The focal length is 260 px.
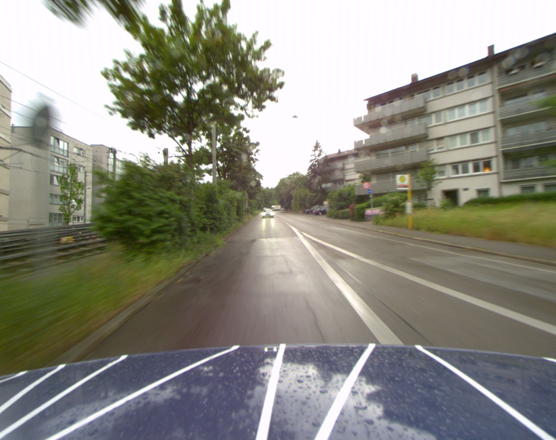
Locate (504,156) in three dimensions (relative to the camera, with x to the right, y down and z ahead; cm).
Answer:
(2043, -577, 2326)

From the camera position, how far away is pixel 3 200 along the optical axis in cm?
2813

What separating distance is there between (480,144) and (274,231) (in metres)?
21.7

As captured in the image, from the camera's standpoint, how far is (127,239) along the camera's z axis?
23.0 ft

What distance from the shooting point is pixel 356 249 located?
8.20 m

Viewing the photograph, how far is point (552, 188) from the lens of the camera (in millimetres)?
20050

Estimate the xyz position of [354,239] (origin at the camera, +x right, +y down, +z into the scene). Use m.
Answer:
(3.02, 0.76, 10.39)

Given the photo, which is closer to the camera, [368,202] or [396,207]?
[396,207]

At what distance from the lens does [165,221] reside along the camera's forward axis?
6578 mm

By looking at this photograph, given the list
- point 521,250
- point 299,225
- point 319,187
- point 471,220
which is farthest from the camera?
point 319,187

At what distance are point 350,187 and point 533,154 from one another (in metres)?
18.5

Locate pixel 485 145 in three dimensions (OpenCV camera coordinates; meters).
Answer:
(19.45, -6.95, 24.14)

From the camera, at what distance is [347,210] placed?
99.7 feet

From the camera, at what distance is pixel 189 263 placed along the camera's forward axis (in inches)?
295

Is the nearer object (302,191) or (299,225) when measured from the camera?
(299,225)

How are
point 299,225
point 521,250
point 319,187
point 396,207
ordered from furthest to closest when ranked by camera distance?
point 319,187, point 396,207, point 299,225, point 521,250

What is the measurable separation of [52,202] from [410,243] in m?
45.9

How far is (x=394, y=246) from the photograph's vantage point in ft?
28.2

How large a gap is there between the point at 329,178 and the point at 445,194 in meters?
45.3

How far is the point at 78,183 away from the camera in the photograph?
1470 inches

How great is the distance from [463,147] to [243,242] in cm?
2469

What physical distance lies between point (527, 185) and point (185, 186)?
2874 cm

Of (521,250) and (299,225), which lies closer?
(521,250)
